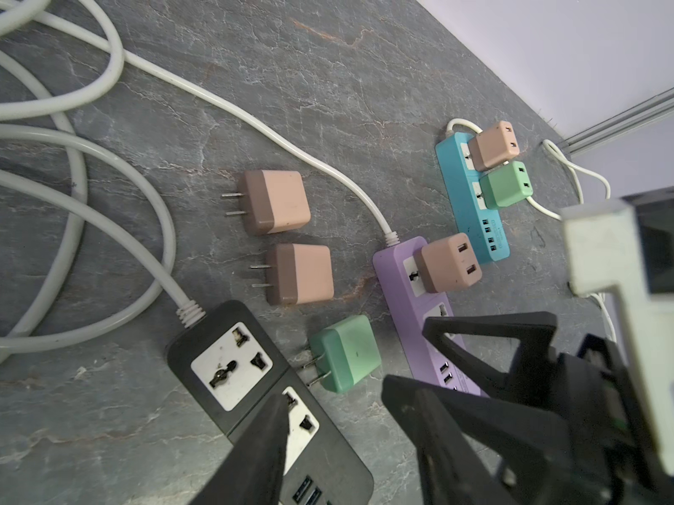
Prompt: The point at <445, 86> and the point at <134, 207>: which of them is farther from the lens?
Response: The point at <445, 86> is more distant.

Prompt: Tell me how far into the scene the point at <76, 302> sits, measured from the camera. Give it in centimetres.
Response: The camera is 16.4 cm from the point at <76, 302>.

Prompt: depth of the point at <176, 311>
Give it in centimetres.
Response: Depth: 18.7 cm.

Prompt: Which of the two, the point at <22, 170> or the point at <499, 53>, is further from the camera?
Response: The point at <499, 53>, it's more distant.

Prompt: The point at <89, 410> is less than 30 cm from camera, true? Yes or no?
Response: Yes.

Prompt: Length of the straight line joining the point at <499, 53> and the point at <22, 170>? Give it in centimetres.
Response: 67.0 cm or so.

